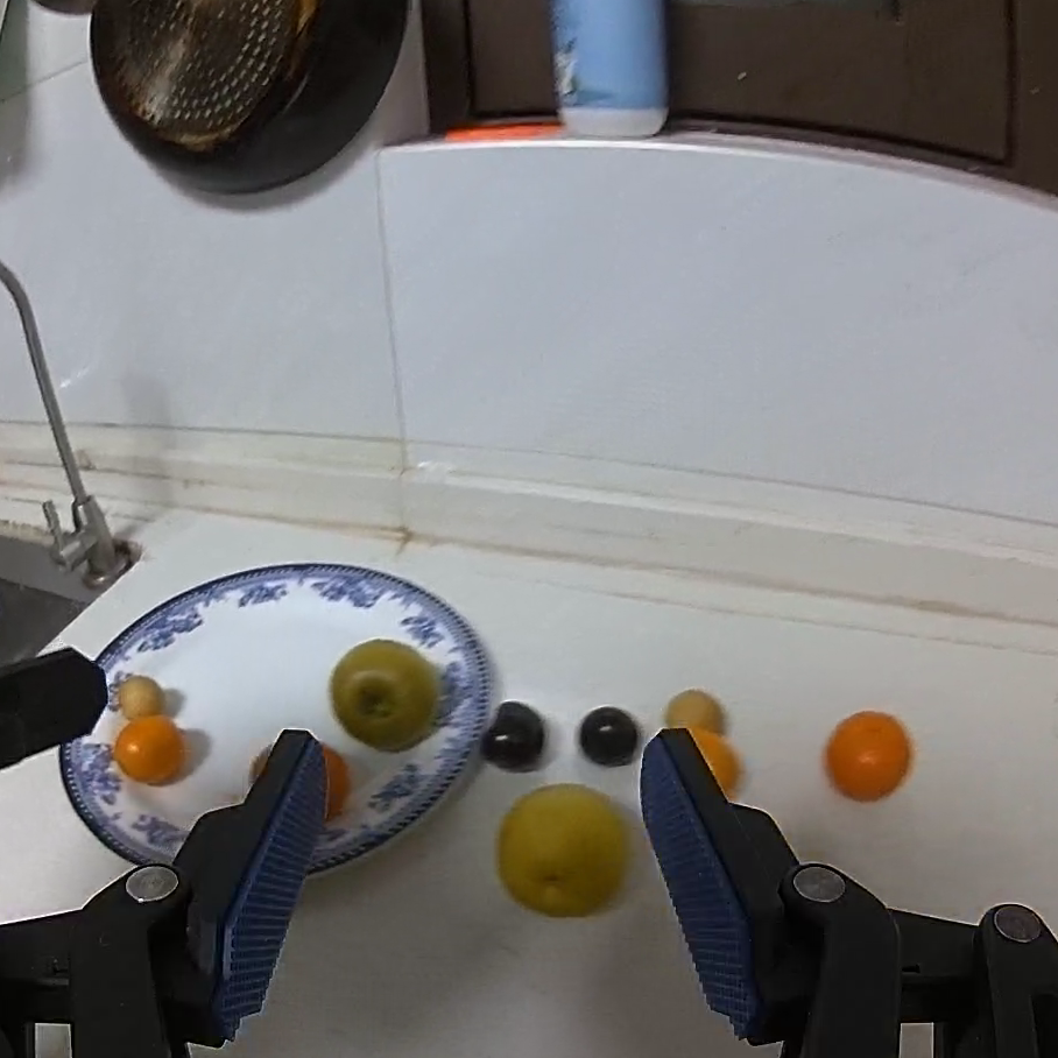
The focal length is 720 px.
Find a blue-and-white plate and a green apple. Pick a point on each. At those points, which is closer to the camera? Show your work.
Blue-and-white plate: at (241, 590), depth ≈ 41.5 cm
Green apple: at (383, 695), depth ≈ 30.3 cm
Comparison: 30.3 < 41.5
Closer to the camera: green apple
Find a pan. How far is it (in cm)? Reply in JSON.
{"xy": [241, 19], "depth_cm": 28.7}
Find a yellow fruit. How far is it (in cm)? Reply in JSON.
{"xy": [564, 852], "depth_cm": 23.0}
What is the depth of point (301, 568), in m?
0.429
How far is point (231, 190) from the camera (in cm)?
38.4
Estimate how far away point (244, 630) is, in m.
0.393
